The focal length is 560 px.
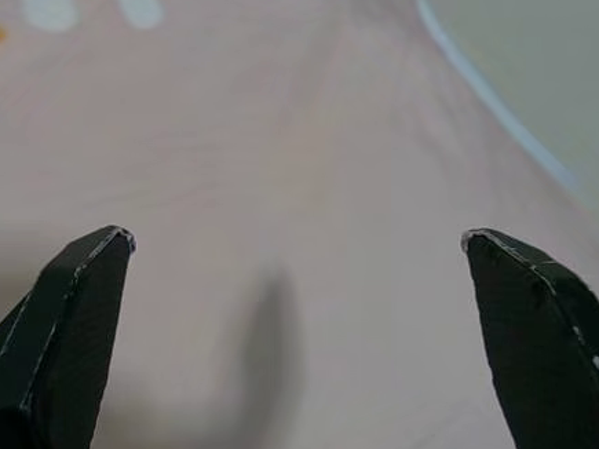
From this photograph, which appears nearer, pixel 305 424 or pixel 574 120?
pixel 305 424

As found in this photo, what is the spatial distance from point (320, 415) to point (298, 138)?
101 mm

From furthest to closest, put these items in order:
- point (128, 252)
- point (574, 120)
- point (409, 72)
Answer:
point (574, 120) → point (409, 72) → point (128, 252)

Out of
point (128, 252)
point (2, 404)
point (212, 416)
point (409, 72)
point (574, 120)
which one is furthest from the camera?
point (574, 120)

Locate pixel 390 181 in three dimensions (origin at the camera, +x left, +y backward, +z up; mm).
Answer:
(-36, -225, 18)

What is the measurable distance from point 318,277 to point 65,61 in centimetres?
12.6

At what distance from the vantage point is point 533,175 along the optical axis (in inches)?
10.21

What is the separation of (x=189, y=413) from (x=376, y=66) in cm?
15.9

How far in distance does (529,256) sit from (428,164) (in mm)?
141

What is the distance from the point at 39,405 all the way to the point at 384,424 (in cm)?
14.7

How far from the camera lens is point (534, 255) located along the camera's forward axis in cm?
9.7

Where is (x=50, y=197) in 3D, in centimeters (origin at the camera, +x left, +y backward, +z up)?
(8.7, -19.1, 0.9)

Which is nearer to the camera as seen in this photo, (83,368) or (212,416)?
(83,368)

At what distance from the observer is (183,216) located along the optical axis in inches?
7.82

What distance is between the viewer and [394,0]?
26.5cm

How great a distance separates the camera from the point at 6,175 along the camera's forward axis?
7.48 inches

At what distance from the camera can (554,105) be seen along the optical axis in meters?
0.503

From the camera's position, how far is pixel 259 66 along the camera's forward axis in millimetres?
226

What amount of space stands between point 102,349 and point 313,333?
114 millimetres

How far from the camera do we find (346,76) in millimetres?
237

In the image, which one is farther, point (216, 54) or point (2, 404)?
point (216, 54)

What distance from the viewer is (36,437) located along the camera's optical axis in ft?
0.225

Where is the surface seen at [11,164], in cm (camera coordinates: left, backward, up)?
(10.2, -19.1, 2.1)
